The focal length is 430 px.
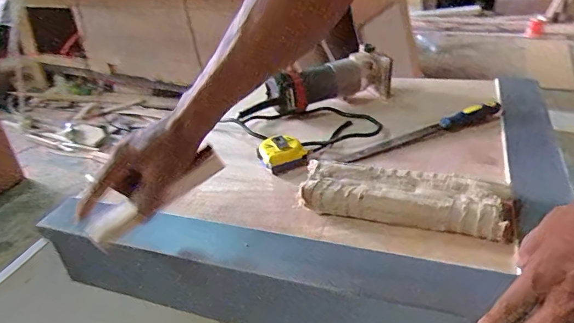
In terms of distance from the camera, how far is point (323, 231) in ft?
1.699

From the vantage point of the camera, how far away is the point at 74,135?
230.2 cm

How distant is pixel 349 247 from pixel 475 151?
305 millimetres

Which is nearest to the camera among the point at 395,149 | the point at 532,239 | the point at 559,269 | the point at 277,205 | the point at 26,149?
the point at 559,269

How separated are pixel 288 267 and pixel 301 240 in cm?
3.6

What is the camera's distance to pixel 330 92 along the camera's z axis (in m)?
0.812

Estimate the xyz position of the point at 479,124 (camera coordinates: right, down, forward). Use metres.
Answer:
(0.311, -0.059, 0.712)

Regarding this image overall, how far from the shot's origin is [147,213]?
443 mm

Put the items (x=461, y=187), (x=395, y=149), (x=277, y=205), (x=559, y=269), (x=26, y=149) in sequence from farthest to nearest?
(x=26, y=149) > (x=395, y=149) > (x=277, y=205) > (x=461, y=187) > (x=559, y=269)

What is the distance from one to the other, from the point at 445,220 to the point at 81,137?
7.332ft

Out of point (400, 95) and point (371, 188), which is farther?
point (400, 95)

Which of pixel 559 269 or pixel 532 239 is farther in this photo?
pixel 532 239

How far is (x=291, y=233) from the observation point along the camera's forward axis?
52.1cm

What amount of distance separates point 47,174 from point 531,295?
215.0cm

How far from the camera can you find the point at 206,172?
0.465 meters

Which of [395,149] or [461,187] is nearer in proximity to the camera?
[461,187]

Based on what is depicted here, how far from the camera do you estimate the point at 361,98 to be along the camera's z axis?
83.1cm

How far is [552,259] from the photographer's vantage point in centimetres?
33.8

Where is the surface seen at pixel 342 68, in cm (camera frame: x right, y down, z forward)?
(10.3, -17.4, 81.0)

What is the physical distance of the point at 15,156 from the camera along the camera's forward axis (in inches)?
83.44

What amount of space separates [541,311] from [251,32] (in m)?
0.354

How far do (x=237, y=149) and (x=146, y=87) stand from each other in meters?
2.050

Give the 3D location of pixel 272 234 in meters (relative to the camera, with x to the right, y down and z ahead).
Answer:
(-0.018, 0.090, 0.520)
